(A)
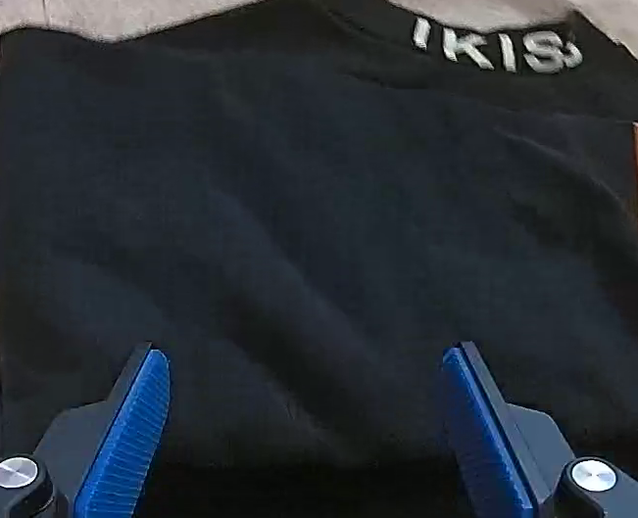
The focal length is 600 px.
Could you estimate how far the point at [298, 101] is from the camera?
About 200 millimeters.
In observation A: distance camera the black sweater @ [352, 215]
About 183 millimeters from the camera.
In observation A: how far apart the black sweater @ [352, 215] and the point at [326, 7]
They're about 108 millimeters apart.
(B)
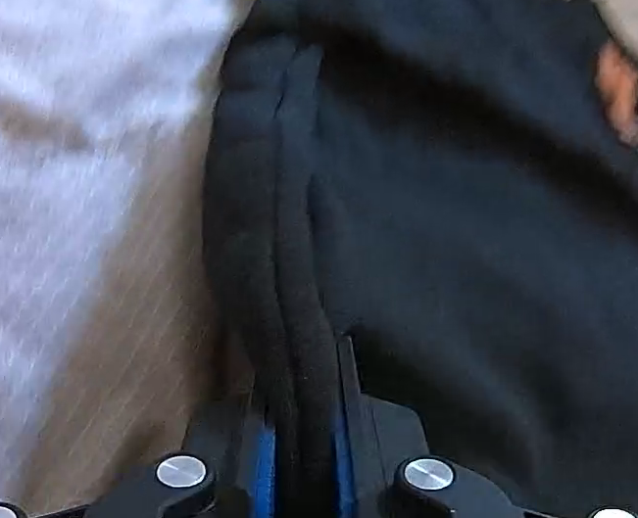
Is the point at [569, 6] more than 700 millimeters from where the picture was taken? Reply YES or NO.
NO
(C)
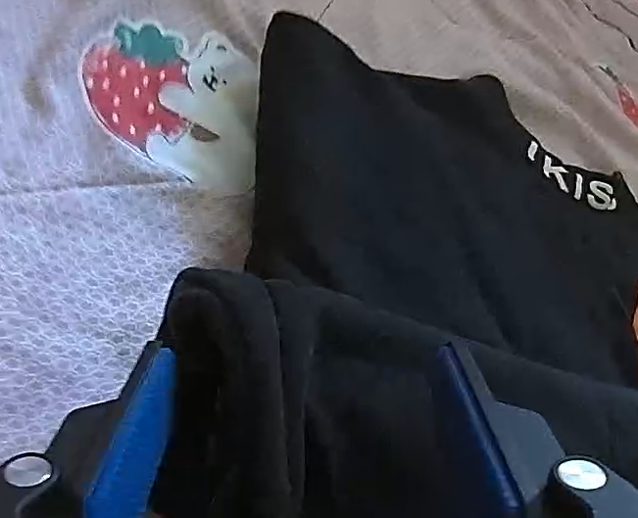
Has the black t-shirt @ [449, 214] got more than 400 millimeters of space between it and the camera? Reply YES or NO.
NO
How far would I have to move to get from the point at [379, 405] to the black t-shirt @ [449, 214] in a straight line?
I get 120 millimeters.
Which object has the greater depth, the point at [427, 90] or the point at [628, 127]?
The point at [628, 127], it's more distant.
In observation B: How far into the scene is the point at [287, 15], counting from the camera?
Maybe 203 millimeters.
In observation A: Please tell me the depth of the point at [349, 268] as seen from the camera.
Roughly 175 millimeters.
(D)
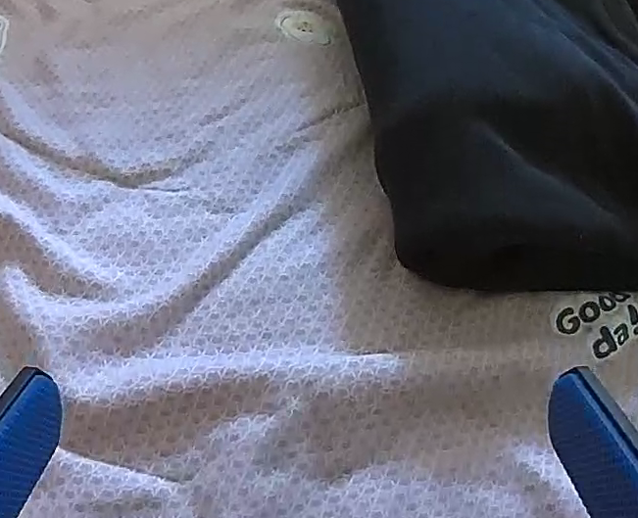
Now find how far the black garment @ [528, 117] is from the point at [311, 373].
127 millimeters
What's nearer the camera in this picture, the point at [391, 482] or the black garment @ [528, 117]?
The point at [391, 482] is in front.
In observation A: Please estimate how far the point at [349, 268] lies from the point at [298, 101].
Roughly 63 millimeters in a straight line.
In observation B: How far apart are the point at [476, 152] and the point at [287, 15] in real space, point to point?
My estimate is 99 millimeters.
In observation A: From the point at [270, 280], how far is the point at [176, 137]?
I'd say 56 millimeters.
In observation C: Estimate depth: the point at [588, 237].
The depth is 331 millimeters.
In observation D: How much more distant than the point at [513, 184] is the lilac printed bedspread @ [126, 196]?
Just about 32 millimeters.
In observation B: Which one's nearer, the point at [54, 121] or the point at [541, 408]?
Going with the point at [54, 121].
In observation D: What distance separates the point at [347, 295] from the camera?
Around 229 millimeters.
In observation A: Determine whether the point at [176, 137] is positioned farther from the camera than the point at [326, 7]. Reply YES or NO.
NO
